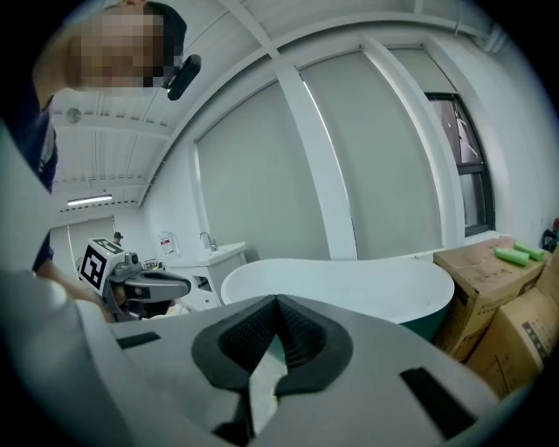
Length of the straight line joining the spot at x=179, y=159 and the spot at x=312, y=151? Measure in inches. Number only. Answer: 81.1
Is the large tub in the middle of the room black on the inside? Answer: No, it's white.
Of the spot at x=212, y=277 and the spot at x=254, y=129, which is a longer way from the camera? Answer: spot at x=254, y=129
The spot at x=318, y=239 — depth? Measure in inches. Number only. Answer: 44.3
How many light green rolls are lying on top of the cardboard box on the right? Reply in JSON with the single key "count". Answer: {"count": 2}
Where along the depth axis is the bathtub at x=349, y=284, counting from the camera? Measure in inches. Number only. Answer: 33.0
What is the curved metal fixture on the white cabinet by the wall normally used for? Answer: Running water into a sink
